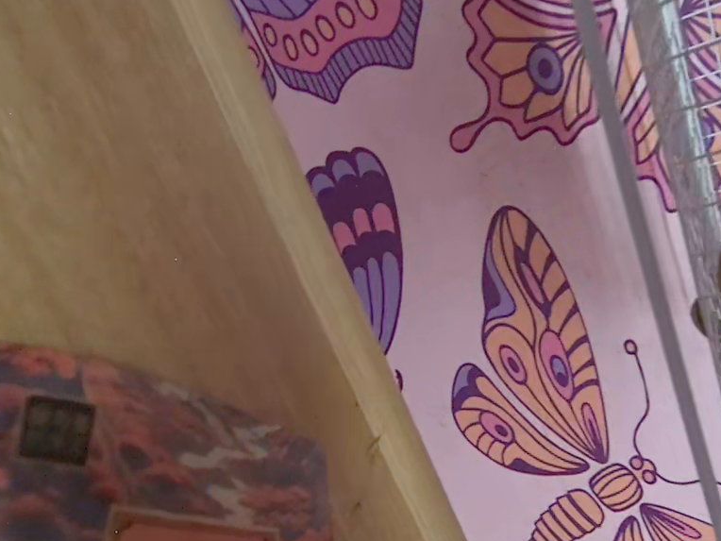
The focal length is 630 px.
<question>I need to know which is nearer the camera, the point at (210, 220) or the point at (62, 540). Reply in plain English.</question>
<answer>The point at (62, 540) is in front.</answer>
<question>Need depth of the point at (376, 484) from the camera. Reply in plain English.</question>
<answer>About 6.2 in.</answer>
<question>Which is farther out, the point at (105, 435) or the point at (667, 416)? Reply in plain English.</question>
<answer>It's the point at (667, 416).</answer>
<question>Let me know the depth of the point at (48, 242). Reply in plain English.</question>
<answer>The depth is 3.7 in.</answer>
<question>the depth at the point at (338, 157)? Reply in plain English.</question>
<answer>Looks like 16.7 in.</answer>
